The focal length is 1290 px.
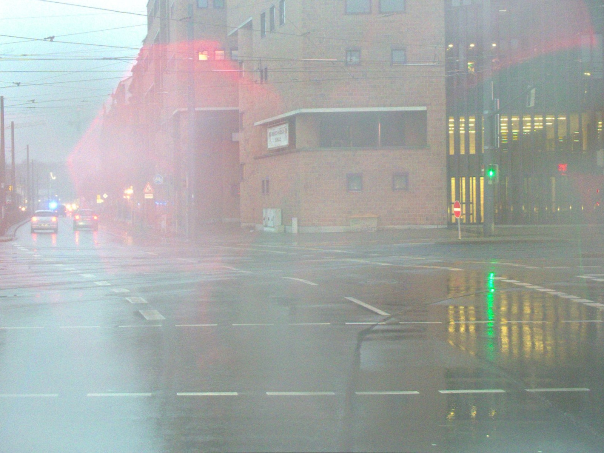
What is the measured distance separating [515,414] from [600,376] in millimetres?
35890

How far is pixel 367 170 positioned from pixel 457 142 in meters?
4.97

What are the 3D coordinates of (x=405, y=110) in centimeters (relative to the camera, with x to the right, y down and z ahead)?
(549, -615, 6879)

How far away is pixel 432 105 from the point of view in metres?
68.3

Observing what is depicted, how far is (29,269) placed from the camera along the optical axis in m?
59.2

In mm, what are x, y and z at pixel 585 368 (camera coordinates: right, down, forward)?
(9674, 4818, 44127)

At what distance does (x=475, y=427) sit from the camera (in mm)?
8626

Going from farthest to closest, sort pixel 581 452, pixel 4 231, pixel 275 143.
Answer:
pixel 275 143 > pixel 4 231 > pixel 581 452

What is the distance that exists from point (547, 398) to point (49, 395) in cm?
384

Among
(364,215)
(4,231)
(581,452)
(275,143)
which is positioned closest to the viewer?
(581,452)

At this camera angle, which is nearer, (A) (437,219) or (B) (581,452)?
(B) (581,452)

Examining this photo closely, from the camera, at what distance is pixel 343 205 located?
225ft

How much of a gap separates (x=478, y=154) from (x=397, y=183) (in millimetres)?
4517

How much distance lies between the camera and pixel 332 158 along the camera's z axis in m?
68.7

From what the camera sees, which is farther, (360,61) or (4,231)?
(360,61)

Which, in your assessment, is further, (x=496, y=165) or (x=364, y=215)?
(x=364, y=215)

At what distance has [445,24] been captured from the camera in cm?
6817

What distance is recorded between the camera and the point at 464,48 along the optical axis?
6819cm

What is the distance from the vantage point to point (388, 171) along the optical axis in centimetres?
6854

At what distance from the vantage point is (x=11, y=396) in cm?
974

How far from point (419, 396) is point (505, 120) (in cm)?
5112

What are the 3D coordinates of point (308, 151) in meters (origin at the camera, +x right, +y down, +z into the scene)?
(0.35, -4.03, 69.43)

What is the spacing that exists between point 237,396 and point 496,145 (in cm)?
5133
